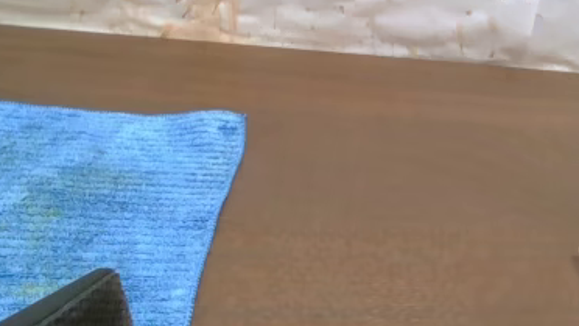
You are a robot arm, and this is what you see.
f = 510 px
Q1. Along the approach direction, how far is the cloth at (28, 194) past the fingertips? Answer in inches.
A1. 7.7

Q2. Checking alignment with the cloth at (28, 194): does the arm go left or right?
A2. left

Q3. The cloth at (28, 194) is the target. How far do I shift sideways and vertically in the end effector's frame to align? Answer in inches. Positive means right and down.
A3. -9.4, 5.1

